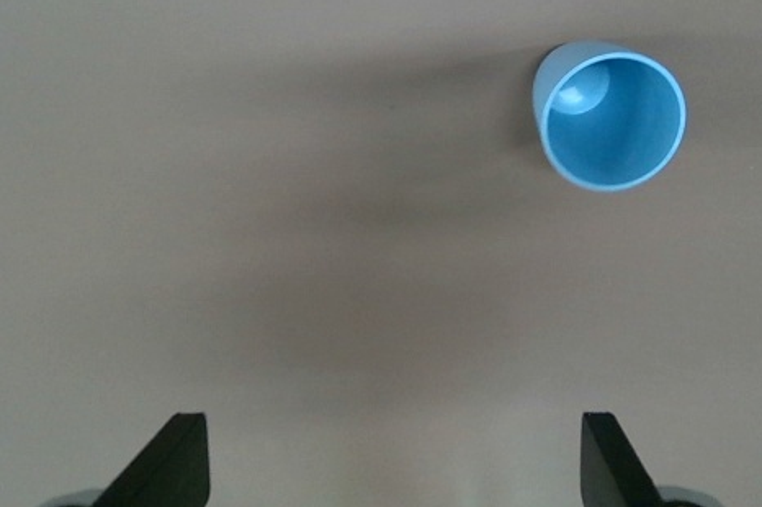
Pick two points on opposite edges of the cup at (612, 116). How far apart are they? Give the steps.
Actual span ~ 8.3 cm
Opposite edges: (533, 116), (685, 116)
Span in pixels = 685 - 533 = 152 px
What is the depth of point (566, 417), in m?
0.557
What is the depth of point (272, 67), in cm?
43.0
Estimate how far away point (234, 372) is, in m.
0.531
